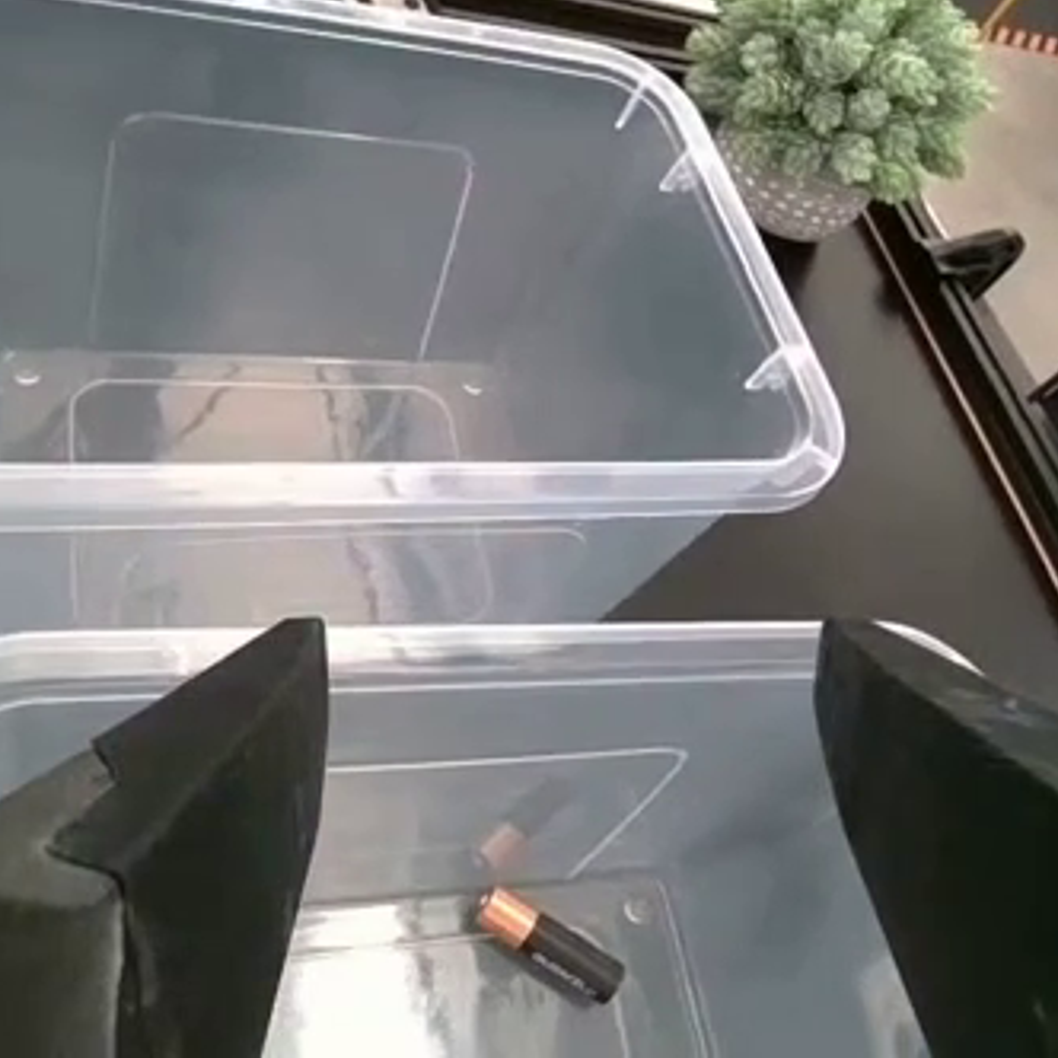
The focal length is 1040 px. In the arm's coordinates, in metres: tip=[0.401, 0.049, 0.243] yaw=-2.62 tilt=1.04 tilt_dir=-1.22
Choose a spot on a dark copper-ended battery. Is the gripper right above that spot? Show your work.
Dark copper-ended battery: pixel (559, 951)
Going straight down, the gripper lands at: (268, 1052)
Error right in the picture: about 0.084 m
Error up in the picture: about 0.030 m
Picture right, in the arm's axes = (cos(yaw), sin(yaw)) = (cos(-2.62), sin(-2.62)) = (-0.867, -0.498)
Picture up, in the arm's axes = (-sin(yaw), cos(yaw)) = (0.498, -0.867)
Move = error right * picture right + error up * picture up = 0.084 * (-0.867, -0.498) + 0.030 * (0.498, -0.867) = (-0.058, -0.068) m
Goal = tip + move = (0.401, 0.049) + (-0.058, -0.068) = (0.343, -0.019) m
Distance to move = sqrt((-0.058)^2 + (-0.068)^2) = 0.089 m
Lined up (within 0.02 m)? 0.089 >= 0.02, so no
